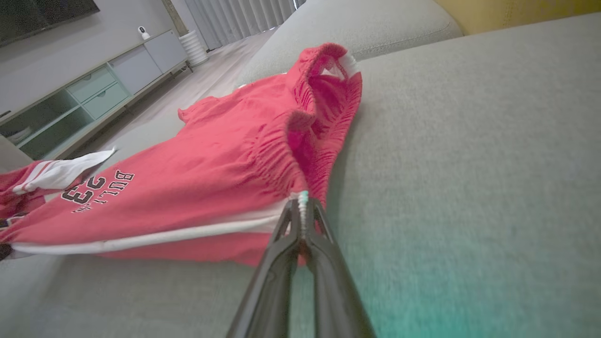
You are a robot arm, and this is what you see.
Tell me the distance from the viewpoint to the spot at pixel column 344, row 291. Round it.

Somewhere near 6cm.

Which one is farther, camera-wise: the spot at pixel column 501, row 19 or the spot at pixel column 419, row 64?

The spot at pixel column 501, row 19 is farther.

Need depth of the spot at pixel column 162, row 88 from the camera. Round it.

About 273cm from the camera.

